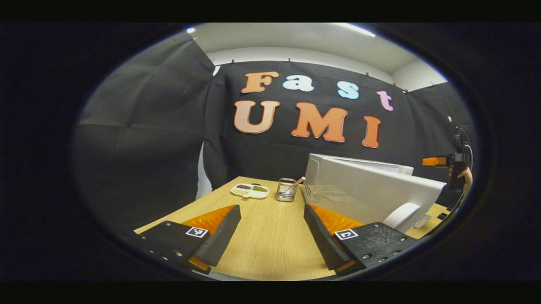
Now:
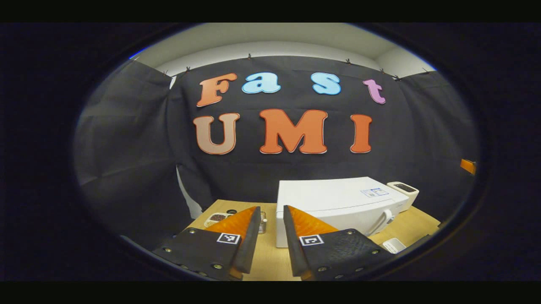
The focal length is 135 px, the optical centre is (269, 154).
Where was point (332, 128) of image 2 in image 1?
[350, 124]
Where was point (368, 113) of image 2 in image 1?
[378, 116]
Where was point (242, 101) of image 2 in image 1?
[281, 93]
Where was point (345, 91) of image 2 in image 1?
[362, 98]
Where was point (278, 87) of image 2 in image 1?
[312, 87]
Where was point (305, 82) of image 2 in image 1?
[332, 87]
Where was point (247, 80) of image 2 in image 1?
[287, 78]
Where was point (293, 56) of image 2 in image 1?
[323, 66]
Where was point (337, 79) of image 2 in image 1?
[357, 88]
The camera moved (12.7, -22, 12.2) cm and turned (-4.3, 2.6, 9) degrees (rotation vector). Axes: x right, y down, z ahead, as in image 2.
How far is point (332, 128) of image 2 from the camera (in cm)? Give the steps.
Same point in image 1: (350, 124)
Lens distortion: too large to triangulate
Depth by eye ≈ 68.9 cm
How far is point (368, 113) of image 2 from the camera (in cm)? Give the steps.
Same point in image 1: (378, 116)
Lens distortion: too large to triangulate
Depth by eye ≈ 66.0 cm
